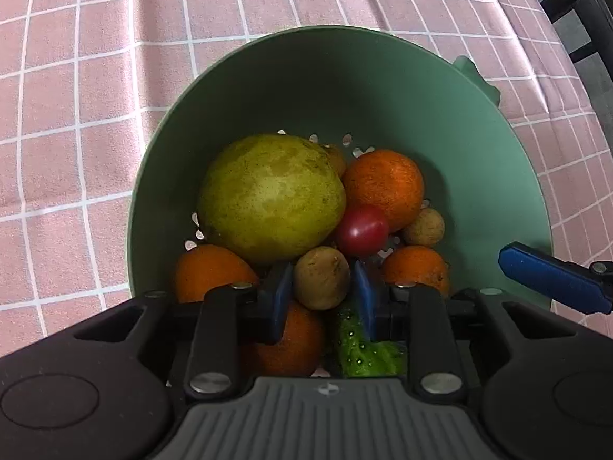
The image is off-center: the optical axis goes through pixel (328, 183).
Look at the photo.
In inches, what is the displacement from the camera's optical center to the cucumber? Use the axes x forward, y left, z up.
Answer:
(5.7, -0.5, -2.8)
